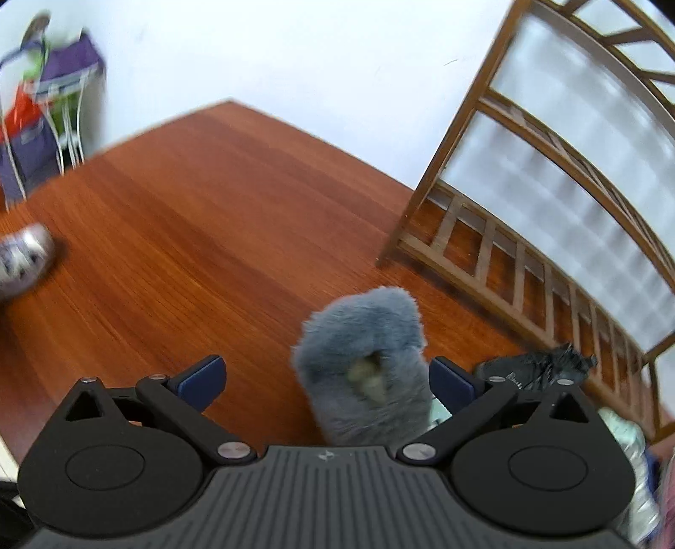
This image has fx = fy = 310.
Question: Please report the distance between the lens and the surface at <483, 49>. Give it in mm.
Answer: Somewhere near 353 millimeters.

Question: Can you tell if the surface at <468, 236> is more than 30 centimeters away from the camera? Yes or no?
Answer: Yes.

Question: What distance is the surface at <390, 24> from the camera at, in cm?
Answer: The depth is 39.6 centimeters.

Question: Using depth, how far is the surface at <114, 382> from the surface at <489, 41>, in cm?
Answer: The distance is about 63.9 centimeters.

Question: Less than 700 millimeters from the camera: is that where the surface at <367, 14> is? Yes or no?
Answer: Yes.

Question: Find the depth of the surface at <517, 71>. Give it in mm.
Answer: I'd say 349 millimeters.

